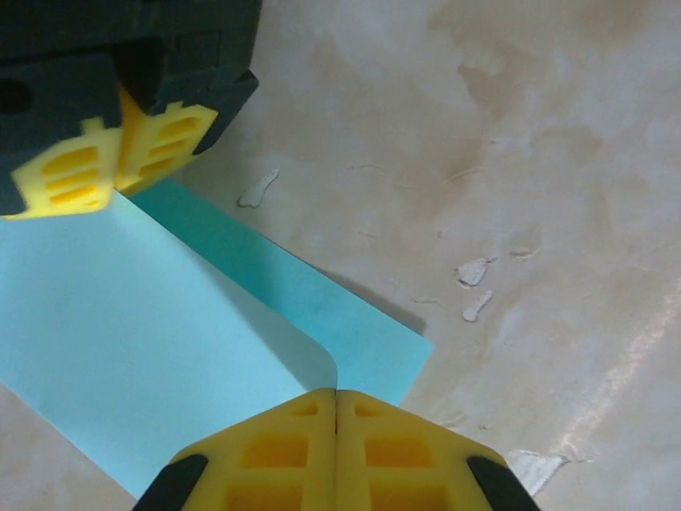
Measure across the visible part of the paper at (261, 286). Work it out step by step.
Actual size ≈ 10.3 cm
Edge pixels: (150, 215), (412, 382)
Apparent size = √((412 − 150)² + (382 − 215)²) = 311 px
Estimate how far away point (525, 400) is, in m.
0.12
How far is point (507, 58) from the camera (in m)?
0.12
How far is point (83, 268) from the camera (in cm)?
14.7
